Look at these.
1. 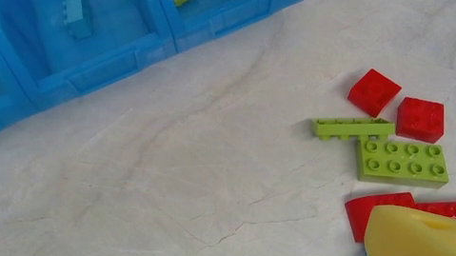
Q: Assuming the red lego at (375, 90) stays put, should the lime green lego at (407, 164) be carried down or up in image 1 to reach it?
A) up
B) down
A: A
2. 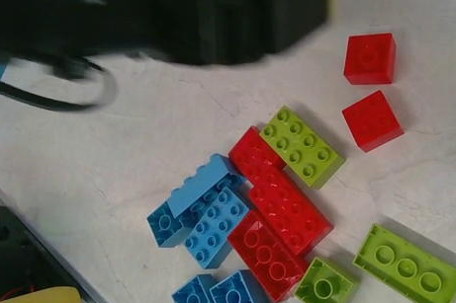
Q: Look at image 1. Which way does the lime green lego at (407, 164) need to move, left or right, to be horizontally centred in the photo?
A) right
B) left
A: B
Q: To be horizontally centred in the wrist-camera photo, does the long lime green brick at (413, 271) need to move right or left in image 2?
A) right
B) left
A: B
